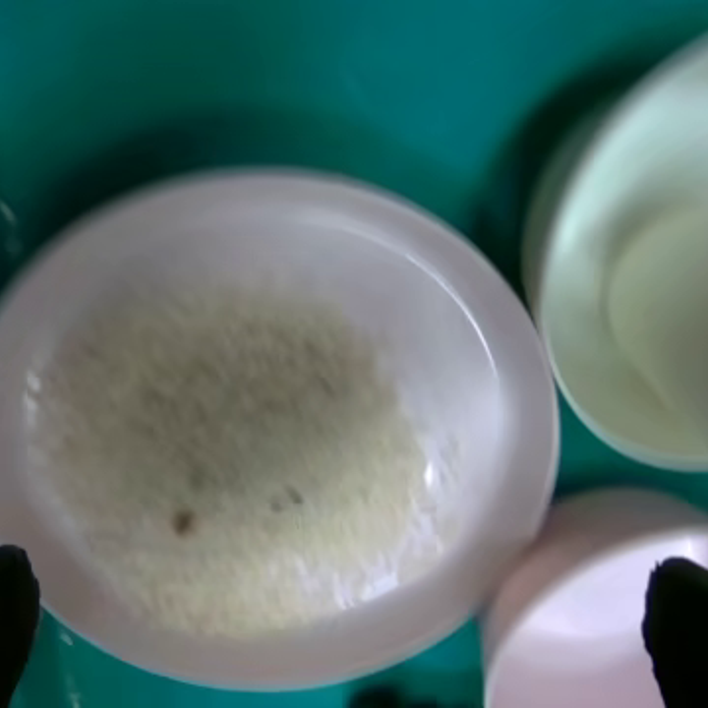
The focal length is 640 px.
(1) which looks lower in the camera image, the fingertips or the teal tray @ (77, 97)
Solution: the fingertips
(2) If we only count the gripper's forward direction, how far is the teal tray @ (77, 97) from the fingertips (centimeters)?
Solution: 11.9 centimeters
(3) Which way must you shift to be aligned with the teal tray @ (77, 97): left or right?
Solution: left
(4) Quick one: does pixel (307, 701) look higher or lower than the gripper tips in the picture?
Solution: lower
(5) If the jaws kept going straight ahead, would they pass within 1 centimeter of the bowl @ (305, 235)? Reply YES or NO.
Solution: NO
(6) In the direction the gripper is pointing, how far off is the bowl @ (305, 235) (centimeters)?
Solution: 11.5 centimeters
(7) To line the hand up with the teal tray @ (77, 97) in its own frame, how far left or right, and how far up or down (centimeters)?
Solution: 7.4 centimeters left / 5.9 centimeters up
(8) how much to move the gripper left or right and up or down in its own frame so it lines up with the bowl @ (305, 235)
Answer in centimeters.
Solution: 1.1 centimeters left / 2.1 centimeters up
